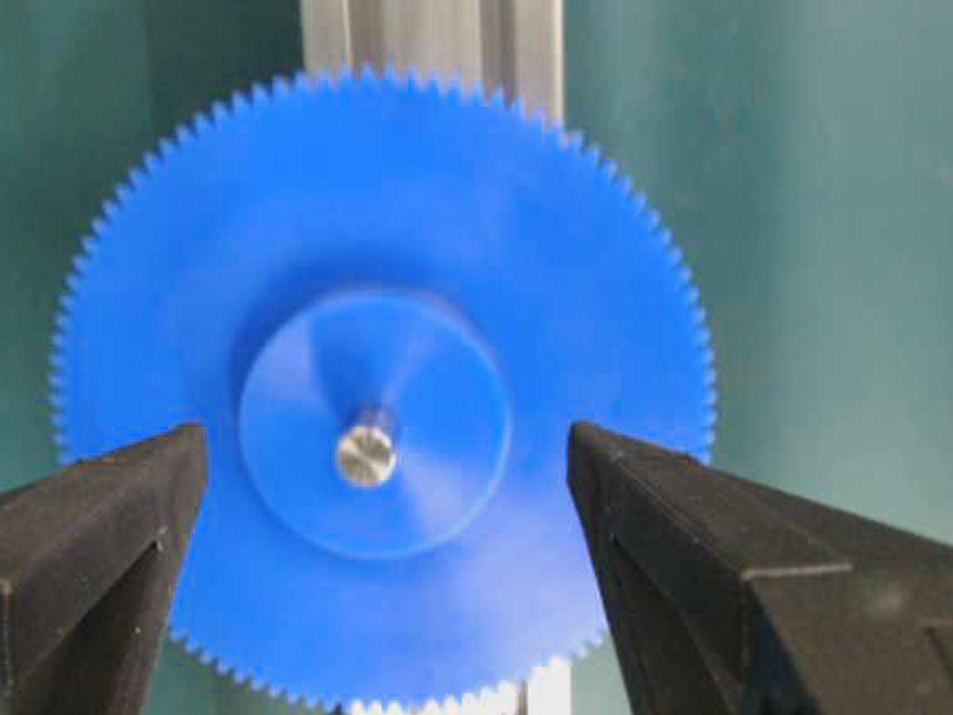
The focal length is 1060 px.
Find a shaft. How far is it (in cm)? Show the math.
Position in the image: (369, 454)
Opposite edges: (360, 412), (370, 487)
Size in the image = √((370 - 360)² + (487 - 412)²) = 76 px
Real size ≈ 1.6 cm
Depth = focal length × real size / size in the image = 1060 × 1.6 / 76 = 22.3 cm
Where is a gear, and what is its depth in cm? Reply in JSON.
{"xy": [400, 215], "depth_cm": 22.8}
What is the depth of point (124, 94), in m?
0.273
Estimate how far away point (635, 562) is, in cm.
13.5
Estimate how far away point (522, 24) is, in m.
0.237
